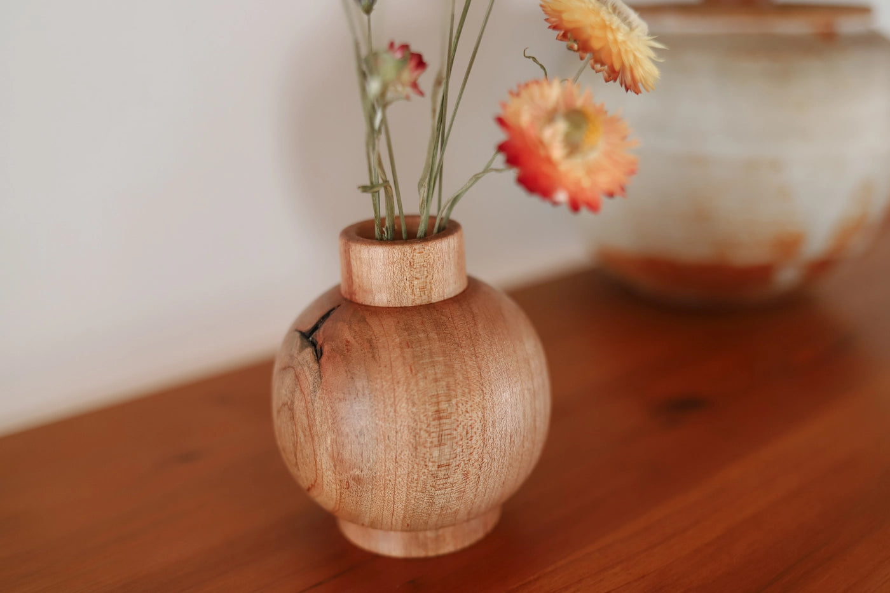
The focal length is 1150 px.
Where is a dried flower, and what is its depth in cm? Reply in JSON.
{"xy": [565, 144], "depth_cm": 33.2}
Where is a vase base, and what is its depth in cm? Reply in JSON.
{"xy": [421, 539], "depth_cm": 40.7}
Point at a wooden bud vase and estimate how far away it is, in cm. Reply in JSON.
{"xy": [411, 395], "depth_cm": 36.9}
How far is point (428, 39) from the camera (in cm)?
55.5
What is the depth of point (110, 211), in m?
0.488
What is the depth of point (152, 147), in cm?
48.9
